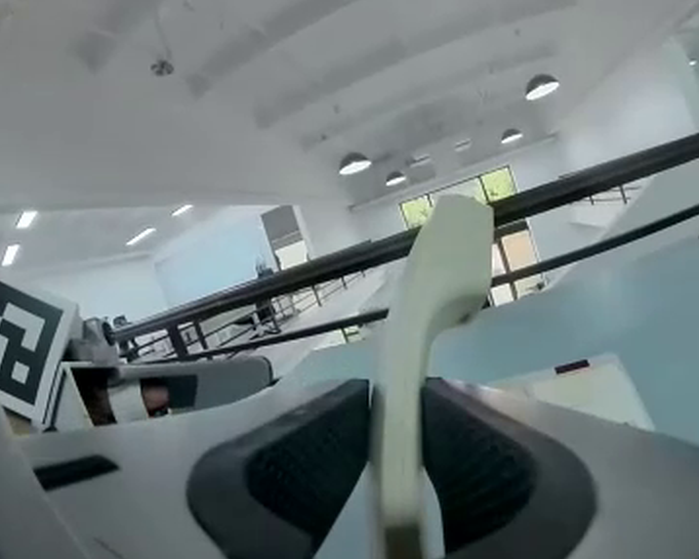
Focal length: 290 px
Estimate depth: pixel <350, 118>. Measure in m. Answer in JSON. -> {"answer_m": 5.26}
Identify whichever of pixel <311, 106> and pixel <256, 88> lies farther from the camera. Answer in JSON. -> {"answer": "pixel <311, 106>"}
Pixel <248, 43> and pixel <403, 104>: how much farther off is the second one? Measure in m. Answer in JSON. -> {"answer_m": 2.13}
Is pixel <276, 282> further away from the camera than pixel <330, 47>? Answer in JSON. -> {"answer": false}
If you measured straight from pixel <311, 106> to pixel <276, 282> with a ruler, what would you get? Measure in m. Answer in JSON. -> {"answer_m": 4.62}
